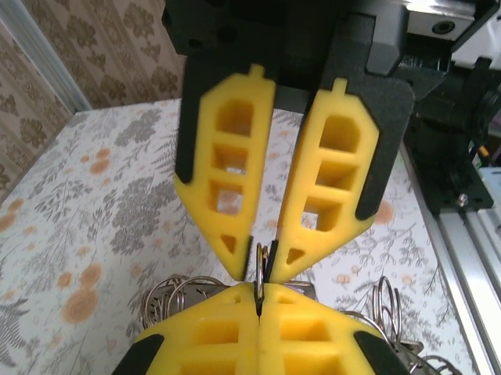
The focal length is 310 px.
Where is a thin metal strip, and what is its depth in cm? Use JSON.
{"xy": [16, 19], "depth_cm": 63.9}
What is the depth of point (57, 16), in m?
0.645
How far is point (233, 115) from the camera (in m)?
0.093
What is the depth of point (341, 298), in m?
0.330
